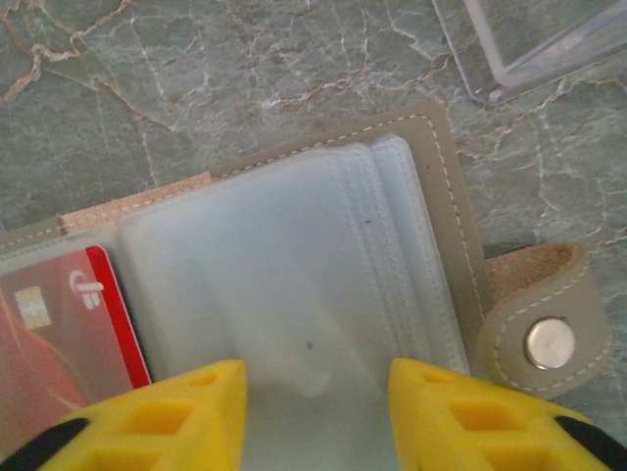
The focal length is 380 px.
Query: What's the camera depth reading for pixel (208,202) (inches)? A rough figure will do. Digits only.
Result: 4
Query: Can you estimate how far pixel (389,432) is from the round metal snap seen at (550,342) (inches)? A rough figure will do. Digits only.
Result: 2
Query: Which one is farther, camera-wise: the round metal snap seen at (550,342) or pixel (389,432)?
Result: pixel (389,432)
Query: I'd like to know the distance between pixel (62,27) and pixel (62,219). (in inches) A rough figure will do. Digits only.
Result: 2
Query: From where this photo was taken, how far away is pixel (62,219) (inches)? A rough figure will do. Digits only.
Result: 4
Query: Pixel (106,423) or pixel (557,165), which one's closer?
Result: pixel (106,423)
